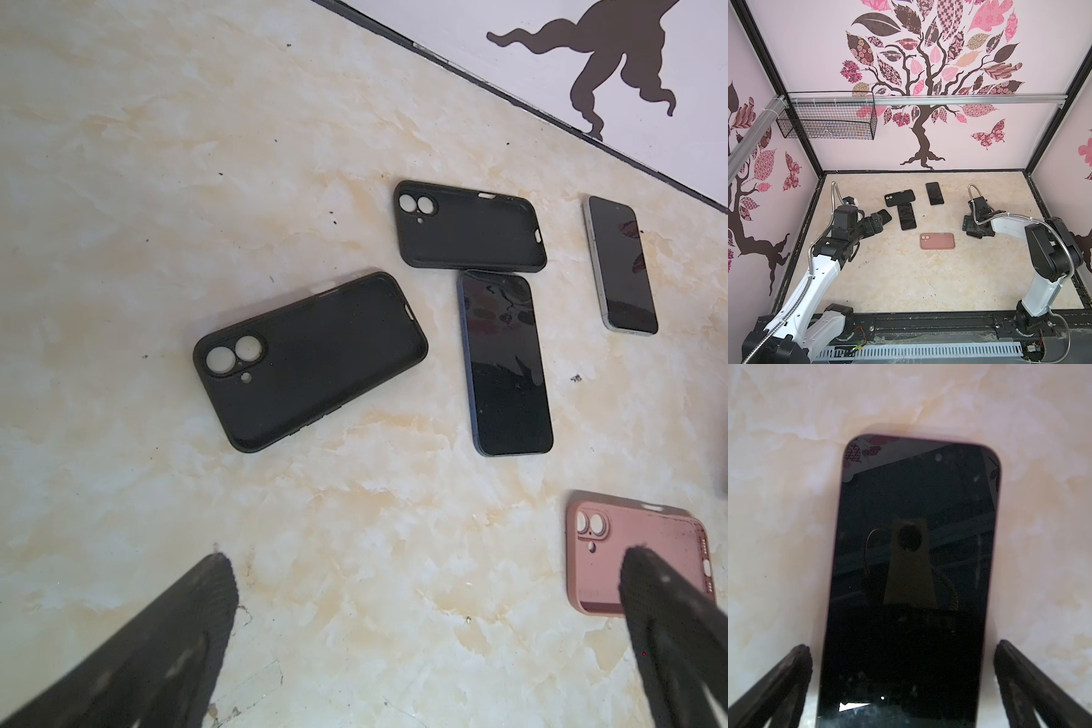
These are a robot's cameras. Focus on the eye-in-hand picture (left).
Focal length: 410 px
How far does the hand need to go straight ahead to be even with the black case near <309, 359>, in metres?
~0.184 m
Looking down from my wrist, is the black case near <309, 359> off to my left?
Yes
